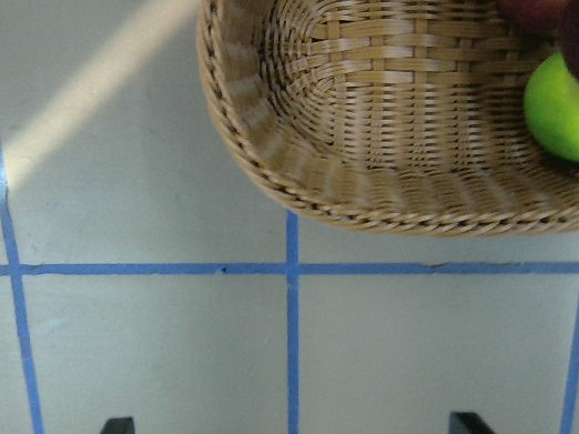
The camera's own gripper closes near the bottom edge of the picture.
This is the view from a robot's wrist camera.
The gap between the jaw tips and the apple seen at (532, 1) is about 30.5 cm.
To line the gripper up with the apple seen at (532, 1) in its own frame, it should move 16.2 cm right and 18.7 cm up.
